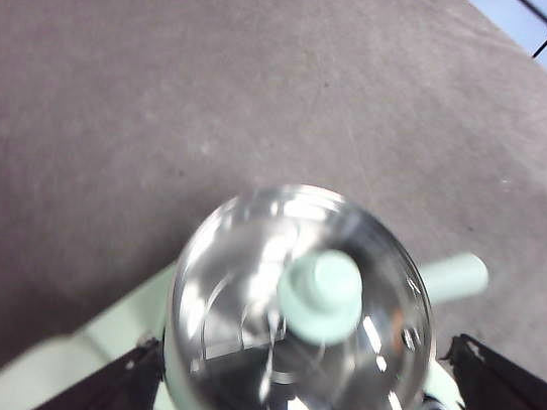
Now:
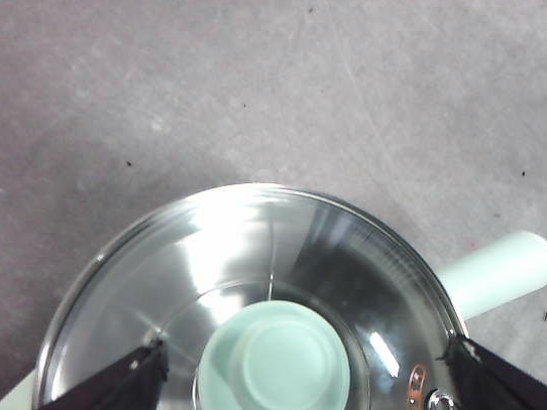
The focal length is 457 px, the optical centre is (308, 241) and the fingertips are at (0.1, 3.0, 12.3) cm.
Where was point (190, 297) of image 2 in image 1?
[255, 261]
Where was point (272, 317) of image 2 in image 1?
[329, 257]
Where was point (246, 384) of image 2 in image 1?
[317, 283]
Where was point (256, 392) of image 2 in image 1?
[323, 286]
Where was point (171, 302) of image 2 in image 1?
[244, 262]
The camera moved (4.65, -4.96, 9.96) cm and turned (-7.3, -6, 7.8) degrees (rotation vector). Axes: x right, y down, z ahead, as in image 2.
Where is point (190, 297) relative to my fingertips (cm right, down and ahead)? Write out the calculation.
Same point in image 1: (255, 261)
Lens distortion: small
With the camera's turn undone = (255, 261) rotated by (7.3, 6, -7.8) degrees = (302, 207)
Parallax in x = 302 - 190 = 112 px
Pixels from centre = 302 - 308 = -6 px
Depth = (focal length * move right - pixels from centre * move ahead) / parallax = (457 * 4.65 - (-6) * 9.96) / 112 = (2125.05 - (-59.76)) / 112 = 2184.81 / 112 = 19.5 cm
Right of the camera = (x - centre x) * depth / focal length = (190 - 308) * 19.5 / 457 = -5.0 cm
Down from the camera = (y - centre y) * depth / focal length = (297 - 241) * 19.5 / 457 = 2.4 cm
Offset = (right, down, depth) - fingertips = (-5.0, 2.4, 19.5) - (0.1, 3.0, 12.3) = (-5.1, -0.6, 7.2) cm
Is that point where the fingertips would close? no
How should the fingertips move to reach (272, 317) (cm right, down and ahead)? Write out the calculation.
Same point in image 1: (329, 257)
Lens distortion: small
With the camera's turn undone = (329, 257) rotated by (7.3, 6, -7.8) degrees = (375, 192)
Parallax in y = 192 - 317 = -125 px
Pixels from centre = 192 - 241 = -49 px
Depth = (focal length * move down - pixels from centre * move ahead) / parallax = (457 * (-4.96) - (-49) * 9.96) / (-125) = (-2266.72 - (-488.04)) / (-125) = -1778.68 / (-125) = 14.2 cm
Right of the camera = (x - centre x) * depth / focal length = (272 - 308) * 14.2 / 457 = -1.1 cm
Down from the camera = (y - centre y) * depth / focal length = (317 - 241) * 14.2 / 457 = 2.4 cm
Offset = (right, down, depth) - fingertips = (-1.1, 2.4, 14.2) - (0.1, 3.0, 12.3) = (-1.2, -0.6, 1.9) cm
Is that point where the fingertips would close? no
